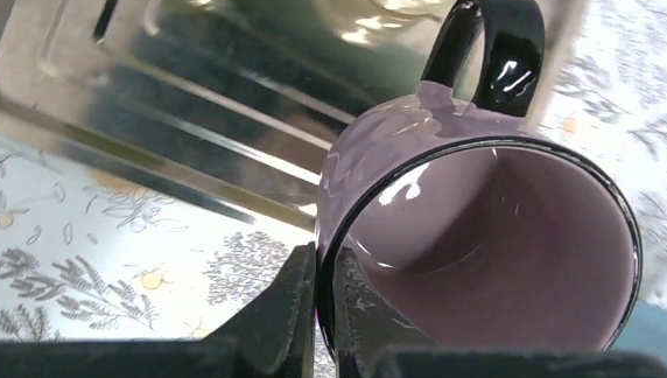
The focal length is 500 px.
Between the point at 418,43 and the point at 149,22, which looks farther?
the point at 418,43

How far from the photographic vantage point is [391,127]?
0.150 metres

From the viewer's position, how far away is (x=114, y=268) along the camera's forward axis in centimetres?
30.3

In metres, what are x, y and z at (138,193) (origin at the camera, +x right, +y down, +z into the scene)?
(-0.118, 0.003, 0.302)

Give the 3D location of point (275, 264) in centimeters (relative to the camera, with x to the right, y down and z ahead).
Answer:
(-3.8, 4.9, 32.7)

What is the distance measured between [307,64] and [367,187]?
0.210 metres

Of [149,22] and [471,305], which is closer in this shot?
[471,305]

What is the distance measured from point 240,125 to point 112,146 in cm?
7.6

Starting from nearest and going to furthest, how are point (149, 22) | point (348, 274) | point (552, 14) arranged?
point (348, 274), point (149, 22), point (552, 14)

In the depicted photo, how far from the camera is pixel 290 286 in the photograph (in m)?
0.106

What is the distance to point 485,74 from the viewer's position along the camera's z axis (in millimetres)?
124

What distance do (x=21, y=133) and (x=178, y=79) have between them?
3.61 inches

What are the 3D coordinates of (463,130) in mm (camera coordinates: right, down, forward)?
(32, -14, 124)

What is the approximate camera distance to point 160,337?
0.313 m

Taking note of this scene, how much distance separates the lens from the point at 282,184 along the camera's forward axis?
32.1cm

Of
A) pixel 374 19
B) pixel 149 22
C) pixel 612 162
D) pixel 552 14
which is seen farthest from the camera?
pixel 612 162

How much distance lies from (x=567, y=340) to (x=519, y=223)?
41mm

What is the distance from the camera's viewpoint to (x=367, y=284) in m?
0.110

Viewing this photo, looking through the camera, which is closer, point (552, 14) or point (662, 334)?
point (662, 334)

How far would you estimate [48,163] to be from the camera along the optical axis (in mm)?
289

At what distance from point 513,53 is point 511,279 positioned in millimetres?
82

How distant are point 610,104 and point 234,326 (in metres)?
0.380

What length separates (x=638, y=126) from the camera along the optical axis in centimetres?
38.6
